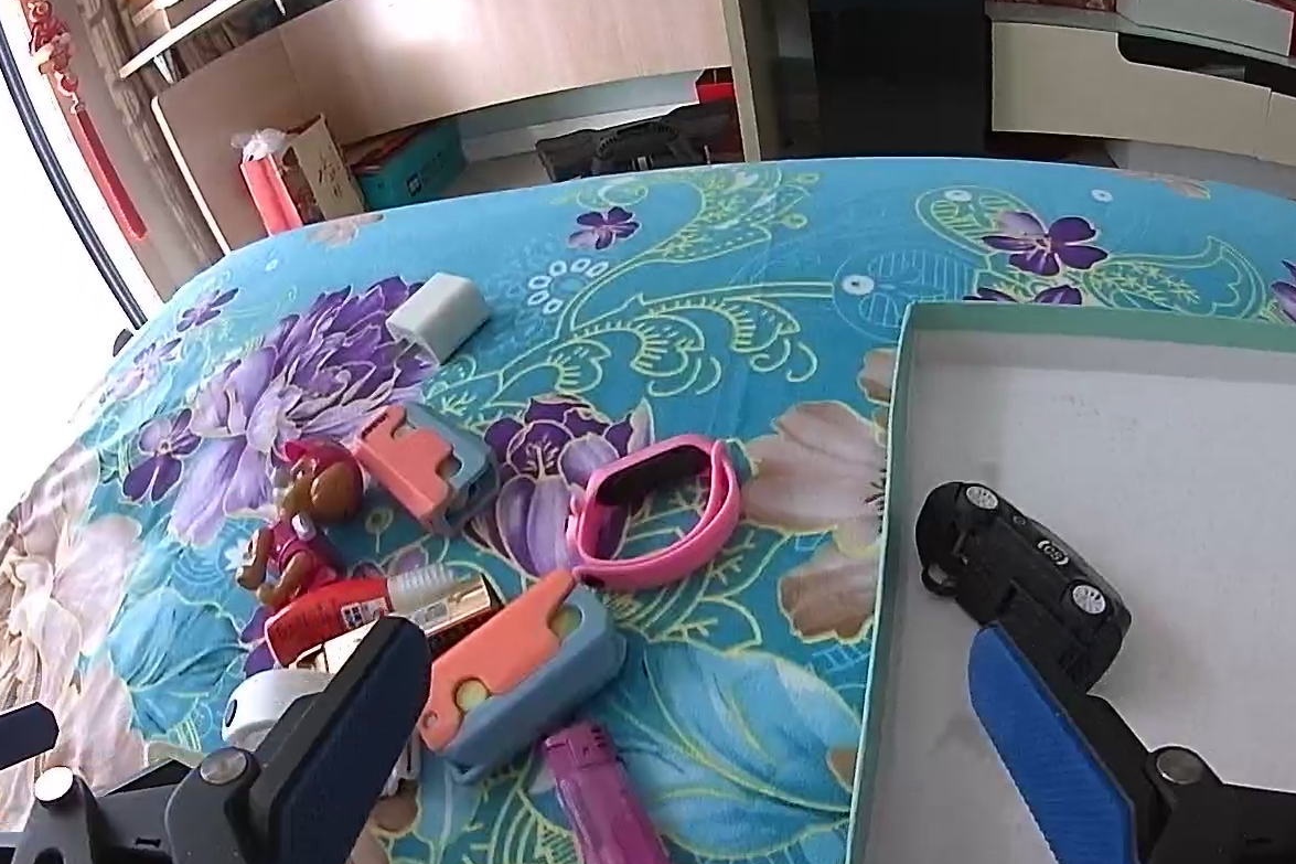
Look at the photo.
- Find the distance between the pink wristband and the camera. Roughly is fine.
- ~24 centimeters
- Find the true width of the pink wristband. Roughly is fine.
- ~6 centimeters
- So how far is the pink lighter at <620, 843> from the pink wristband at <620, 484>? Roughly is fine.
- ~12 centimeters
